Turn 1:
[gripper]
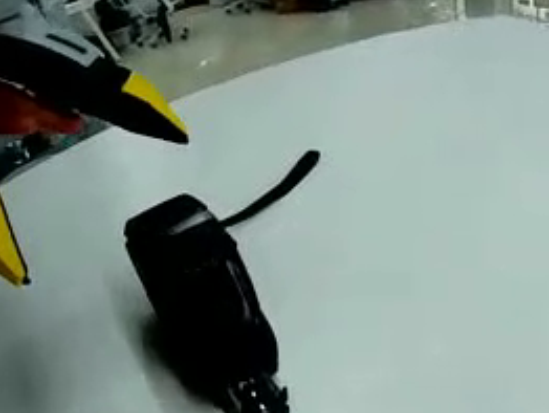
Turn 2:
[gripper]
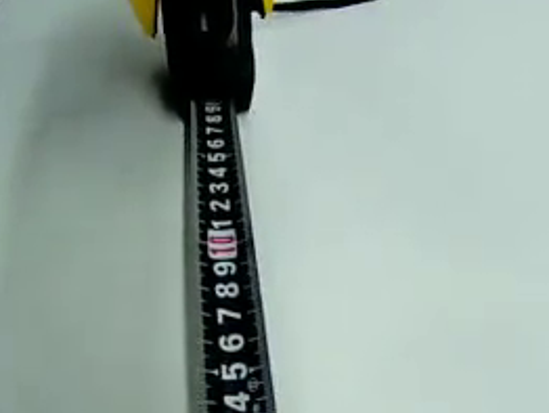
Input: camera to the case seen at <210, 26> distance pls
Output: 201 millimeters
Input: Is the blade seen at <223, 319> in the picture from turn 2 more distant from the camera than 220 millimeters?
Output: nope
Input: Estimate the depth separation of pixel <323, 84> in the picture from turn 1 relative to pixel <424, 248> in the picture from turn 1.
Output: 260 millimeters
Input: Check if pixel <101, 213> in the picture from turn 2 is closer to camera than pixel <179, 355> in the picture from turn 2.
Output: nope
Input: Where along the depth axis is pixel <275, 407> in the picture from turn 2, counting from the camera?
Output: 124 millimeters
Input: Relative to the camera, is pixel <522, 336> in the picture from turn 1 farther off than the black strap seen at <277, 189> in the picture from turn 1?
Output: nope
